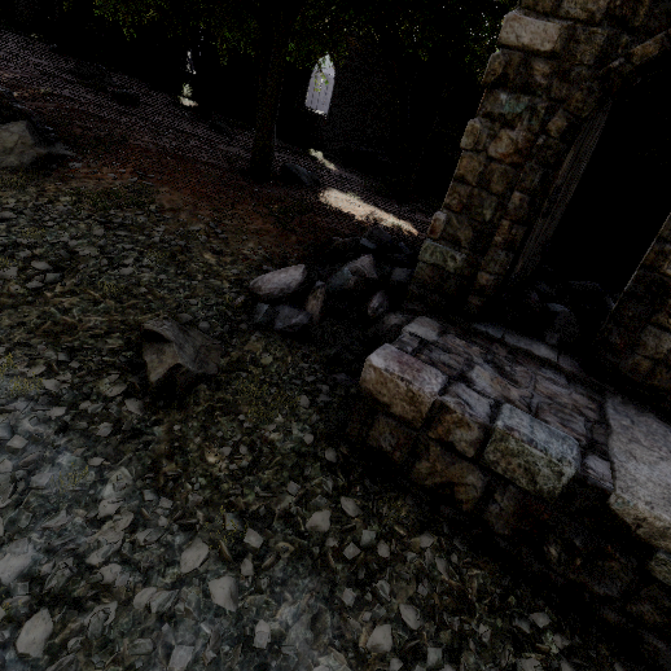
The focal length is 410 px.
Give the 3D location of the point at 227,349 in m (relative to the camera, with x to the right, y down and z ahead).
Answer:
(-1.49, 0.18, 5.88)

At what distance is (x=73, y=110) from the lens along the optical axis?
36.4ft

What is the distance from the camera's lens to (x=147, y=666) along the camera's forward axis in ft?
10.8

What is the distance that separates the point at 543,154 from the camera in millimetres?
5068

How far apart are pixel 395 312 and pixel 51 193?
21.9ft

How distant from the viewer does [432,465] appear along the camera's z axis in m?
4.56

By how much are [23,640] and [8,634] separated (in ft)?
0.40

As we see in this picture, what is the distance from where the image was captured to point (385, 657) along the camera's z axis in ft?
11.9

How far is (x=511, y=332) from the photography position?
628cm

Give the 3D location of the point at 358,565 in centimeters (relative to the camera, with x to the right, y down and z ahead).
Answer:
(23, 222, 411)

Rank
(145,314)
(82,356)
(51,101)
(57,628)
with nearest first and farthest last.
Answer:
1. (57,628)
2. (82,356)
3. (145,314)
4. (51,101)

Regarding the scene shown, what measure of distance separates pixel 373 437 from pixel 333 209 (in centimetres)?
722

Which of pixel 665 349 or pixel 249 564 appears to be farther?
pixel 665 349

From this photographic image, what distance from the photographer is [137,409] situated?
16.0 feet

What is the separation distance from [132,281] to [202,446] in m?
3.11

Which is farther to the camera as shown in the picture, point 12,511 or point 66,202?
point 66,202

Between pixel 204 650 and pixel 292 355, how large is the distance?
345 centimetres

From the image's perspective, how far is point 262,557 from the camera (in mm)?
4003

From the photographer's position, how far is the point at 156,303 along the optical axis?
20.5 feet

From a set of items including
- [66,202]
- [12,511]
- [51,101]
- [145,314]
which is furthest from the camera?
[51,101]

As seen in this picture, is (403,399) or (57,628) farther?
(403,399)

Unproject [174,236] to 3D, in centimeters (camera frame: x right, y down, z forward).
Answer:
(-290, -181, 762)

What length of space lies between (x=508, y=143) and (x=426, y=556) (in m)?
5.06
